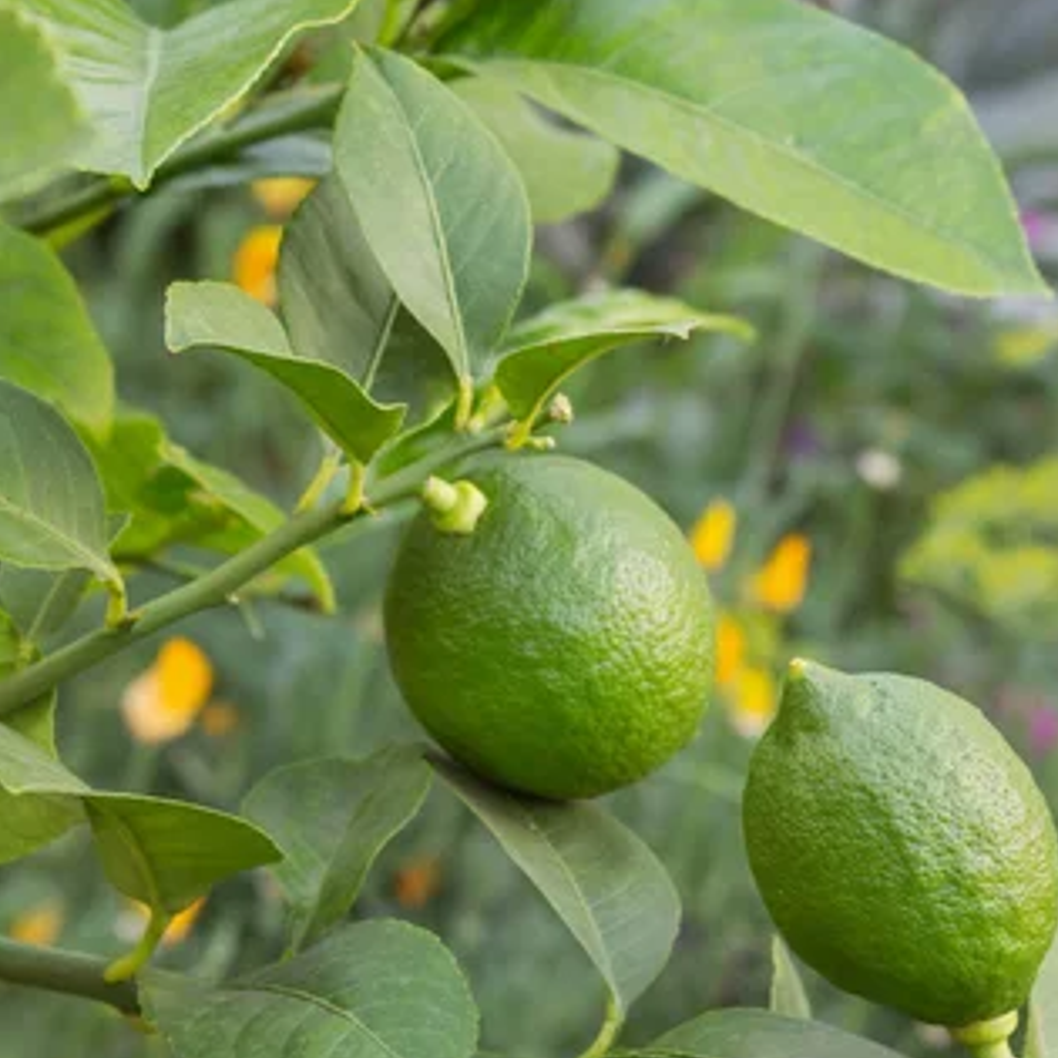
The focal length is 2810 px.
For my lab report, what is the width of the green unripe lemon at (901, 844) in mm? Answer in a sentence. The physical width of the green unripe lemon at (901, 844) comes out to 46mm.
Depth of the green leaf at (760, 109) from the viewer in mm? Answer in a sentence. The green leaf at (760, 109) appears at a camera distance of 442mm.
